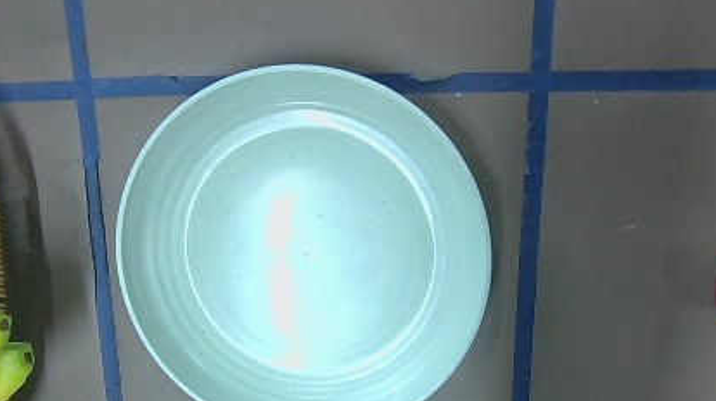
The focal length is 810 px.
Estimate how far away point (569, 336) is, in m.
0.441
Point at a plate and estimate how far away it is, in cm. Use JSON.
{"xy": [303, 237], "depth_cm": 43.6}
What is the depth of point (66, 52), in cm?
42.6
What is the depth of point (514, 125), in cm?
41.2
